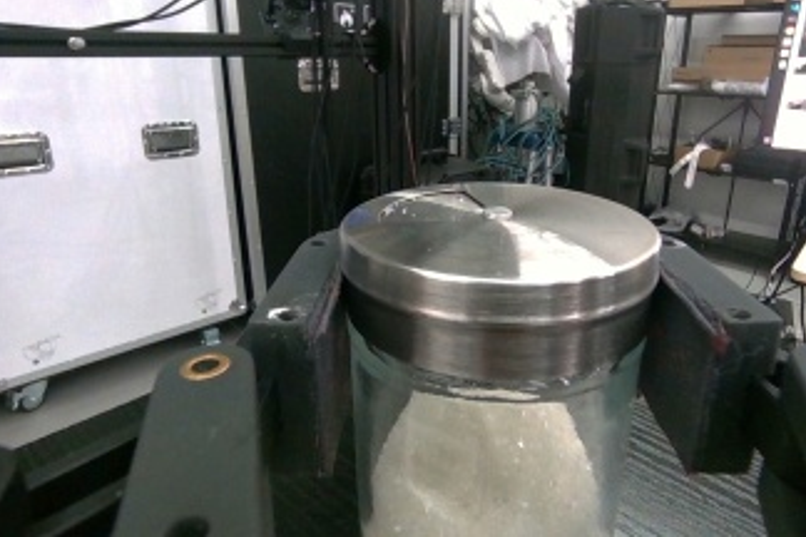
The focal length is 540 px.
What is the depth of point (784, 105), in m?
1.158
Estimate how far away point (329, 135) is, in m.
1.939
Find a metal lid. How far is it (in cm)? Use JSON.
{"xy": [498, 269], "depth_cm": 7.3}
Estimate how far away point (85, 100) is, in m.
1.450
